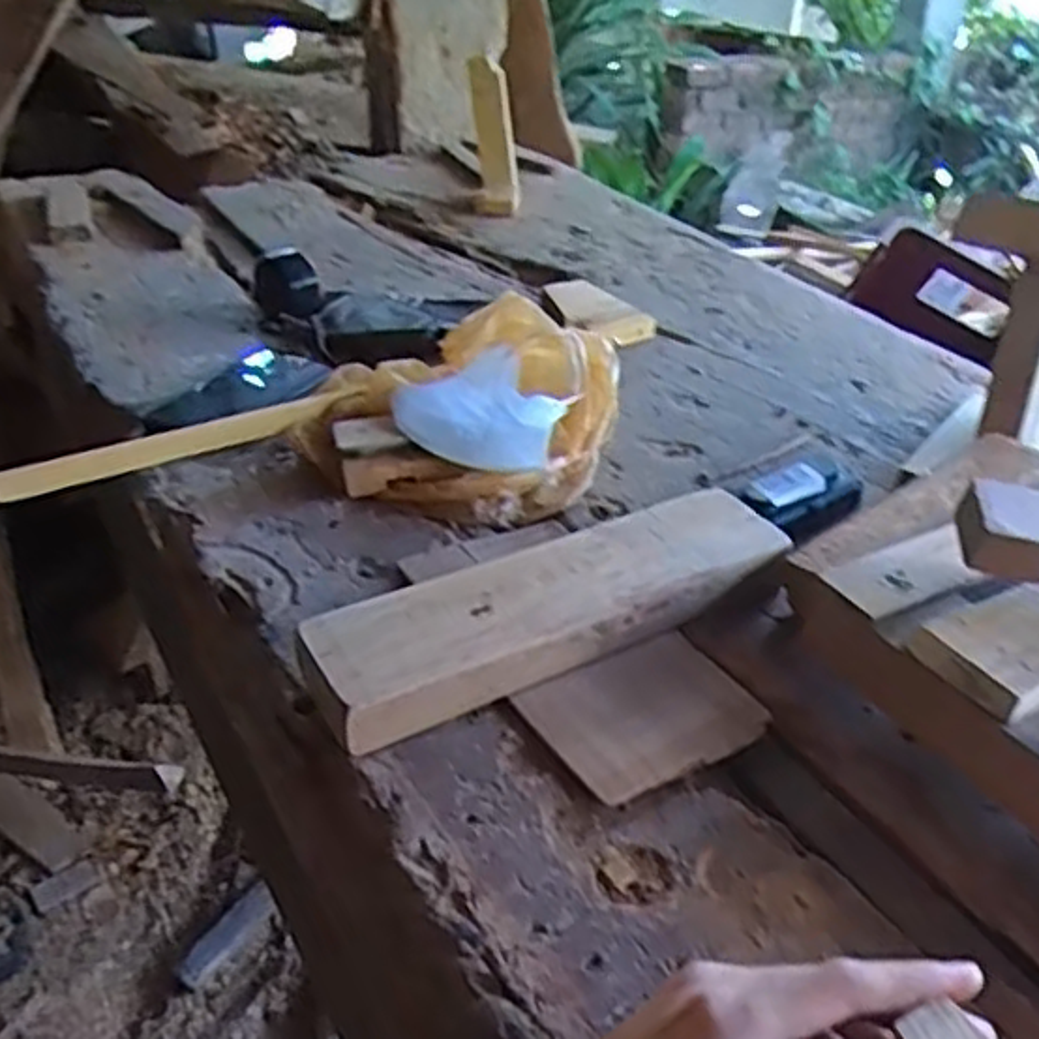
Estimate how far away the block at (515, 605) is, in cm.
60.6
